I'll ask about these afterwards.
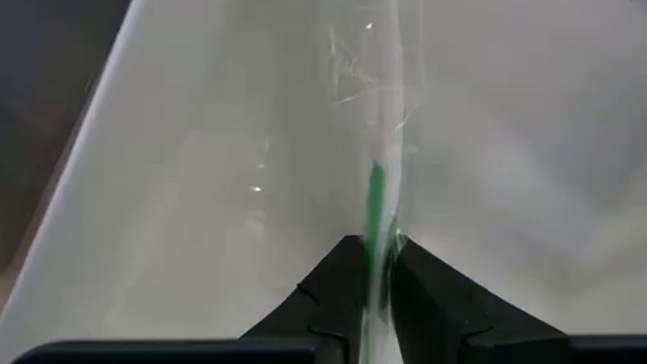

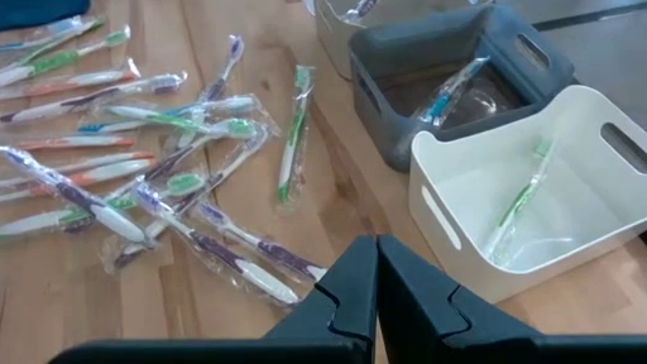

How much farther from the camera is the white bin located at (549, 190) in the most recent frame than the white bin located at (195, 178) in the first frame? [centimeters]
27.5
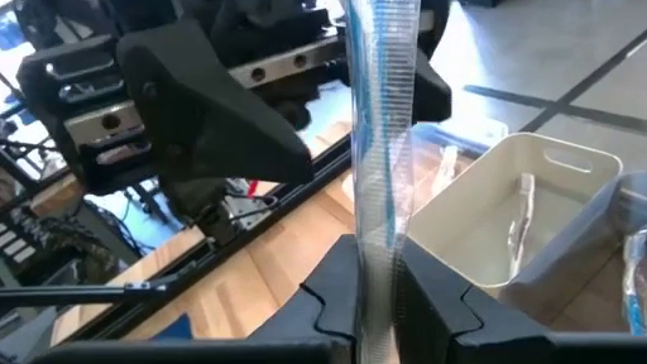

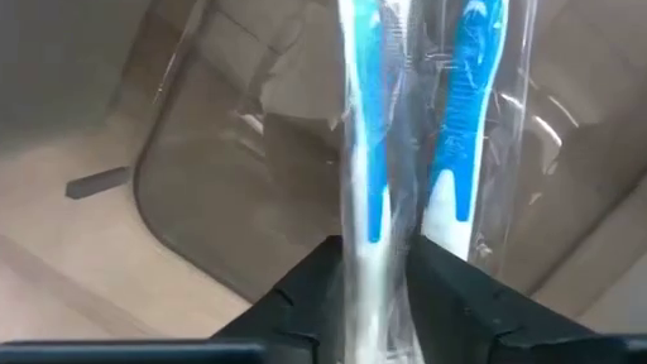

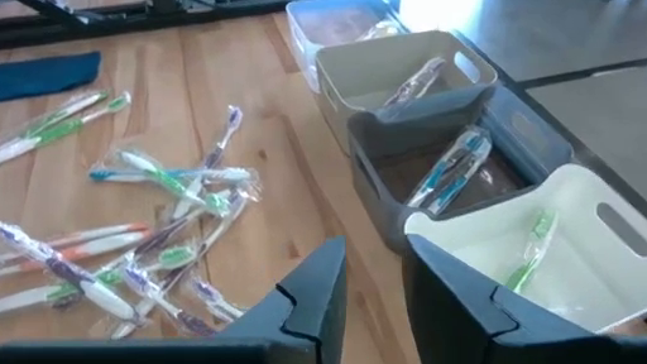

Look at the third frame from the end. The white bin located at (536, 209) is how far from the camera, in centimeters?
46.2
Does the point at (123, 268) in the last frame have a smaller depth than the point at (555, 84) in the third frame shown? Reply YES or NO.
YES
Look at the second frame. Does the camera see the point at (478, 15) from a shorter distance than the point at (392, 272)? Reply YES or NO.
NO
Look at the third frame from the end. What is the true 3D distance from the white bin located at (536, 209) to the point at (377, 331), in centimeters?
44.3
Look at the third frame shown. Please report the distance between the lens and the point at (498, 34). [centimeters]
271.0
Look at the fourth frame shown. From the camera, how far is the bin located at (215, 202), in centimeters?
13.0
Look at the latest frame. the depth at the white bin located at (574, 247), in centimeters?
39.2
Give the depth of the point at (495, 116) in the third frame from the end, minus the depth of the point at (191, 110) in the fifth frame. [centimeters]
147.4
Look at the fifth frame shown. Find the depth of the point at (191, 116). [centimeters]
55.5
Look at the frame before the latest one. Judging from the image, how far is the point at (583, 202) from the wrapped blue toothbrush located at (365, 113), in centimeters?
6.1
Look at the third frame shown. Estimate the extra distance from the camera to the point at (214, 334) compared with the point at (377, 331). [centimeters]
48.5
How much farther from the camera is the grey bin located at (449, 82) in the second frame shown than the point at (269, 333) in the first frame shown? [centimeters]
41.3
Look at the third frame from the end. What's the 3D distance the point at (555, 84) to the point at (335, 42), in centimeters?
220.5
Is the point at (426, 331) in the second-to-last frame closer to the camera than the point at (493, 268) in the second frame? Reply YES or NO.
YES
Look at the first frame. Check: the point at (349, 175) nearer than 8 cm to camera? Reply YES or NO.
NO
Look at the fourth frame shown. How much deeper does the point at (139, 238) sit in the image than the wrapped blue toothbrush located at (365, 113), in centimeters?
4.6
